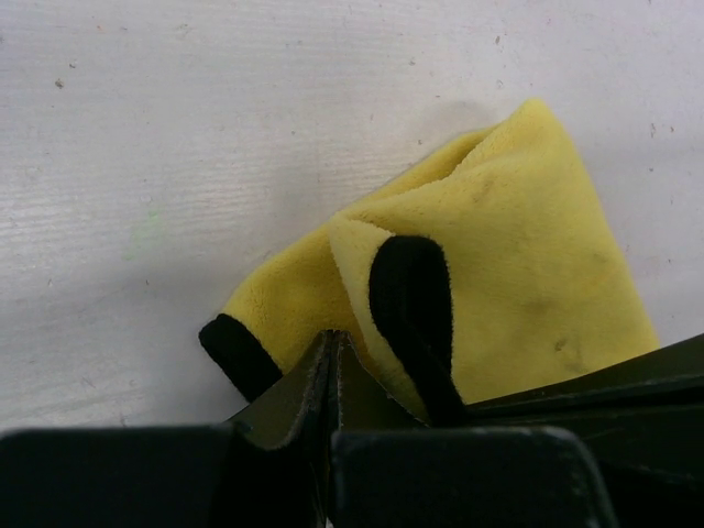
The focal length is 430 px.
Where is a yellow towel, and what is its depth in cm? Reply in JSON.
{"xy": [475, 277], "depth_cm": 14.9}
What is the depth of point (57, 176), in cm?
12.3
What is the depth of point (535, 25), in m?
0.188
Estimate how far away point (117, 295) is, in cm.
12.9
